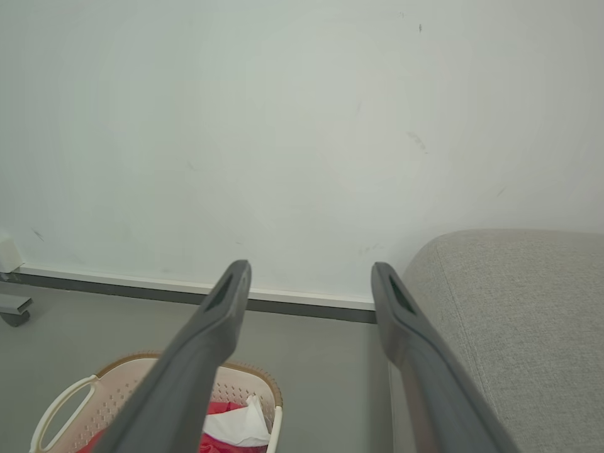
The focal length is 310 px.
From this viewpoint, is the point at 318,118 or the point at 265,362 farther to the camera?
the point at 265,362

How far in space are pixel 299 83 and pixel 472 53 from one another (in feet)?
0.89

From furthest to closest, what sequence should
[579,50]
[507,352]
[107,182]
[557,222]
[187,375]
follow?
[107,182] > [557,222] > [579,50] > [507,352] > [187,375]

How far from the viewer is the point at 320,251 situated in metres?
0.67

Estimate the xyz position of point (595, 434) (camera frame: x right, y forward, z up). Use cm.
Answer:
(19.6, 17.2, -13.8)

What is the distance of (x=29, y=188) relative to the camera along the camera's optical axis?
736 millimetres

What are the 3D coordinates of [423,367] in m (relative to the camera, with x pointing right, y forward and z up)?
(0.027, 0.065, -0.032)

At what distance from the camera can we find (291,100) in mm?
541

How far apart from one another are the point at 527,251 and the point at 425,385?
386 mm

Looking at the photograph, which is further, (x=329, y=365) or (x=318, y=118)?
(x=329, y=365)

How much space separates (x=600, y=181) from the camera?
49.5 cm

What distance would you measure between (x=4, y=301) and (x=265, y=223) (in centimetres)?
67.1

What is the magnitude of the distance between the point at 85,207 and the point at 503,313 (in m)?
0.85

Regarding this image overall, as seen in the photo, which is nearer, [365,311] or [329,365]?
[329,365]

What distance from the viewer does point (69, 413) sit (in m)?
0.55

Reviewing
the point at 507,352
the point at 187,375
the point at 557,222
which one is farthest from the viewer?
the point at 557,222

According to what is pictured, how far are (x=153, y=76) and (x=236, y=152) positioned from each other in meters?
0.19

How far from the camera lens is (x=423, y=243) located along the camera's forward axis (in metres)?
0.61

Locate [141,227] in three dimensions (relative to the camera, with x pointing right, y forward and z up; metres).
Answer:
(-0.376, 0.729, -0.003)

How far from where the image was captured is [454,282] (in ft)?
1.15

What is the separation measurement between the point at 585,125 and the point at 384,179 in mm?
330

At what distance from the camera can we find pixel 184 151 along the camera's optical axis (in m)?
0.62

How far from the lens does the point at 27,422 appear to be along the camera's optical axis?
20.75 inches
